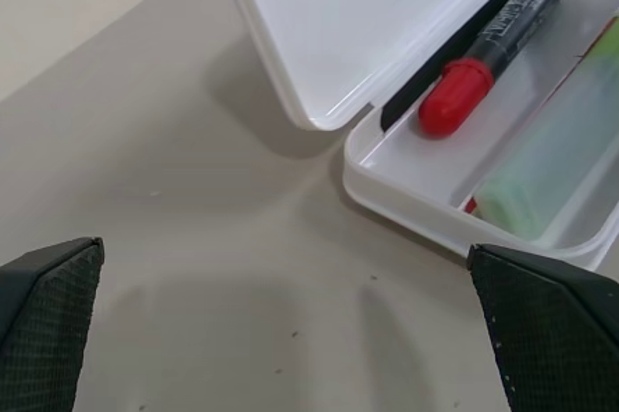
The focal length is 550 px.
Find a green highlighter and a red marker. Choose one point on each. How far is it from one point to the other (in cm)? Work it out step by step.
Green highlighter: at (573, 128), depth ≈ 18.4 cm
Red marker: at (468, 78), depth ≈ 20.2 cm
Gap in the image plane ≈ 3.6 cm
Depth gap = 20.2 - 18.4 = 1.8 cm
Distance = sqrt(gap in the image plane^2 + depth gap^2) = sqrt(3.6^2 + 1.8^2) = 4.0 cm
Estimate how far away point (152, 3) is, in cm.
31.5
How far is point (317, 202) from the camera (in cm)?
19.7
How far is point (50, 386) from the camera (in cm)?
7.7
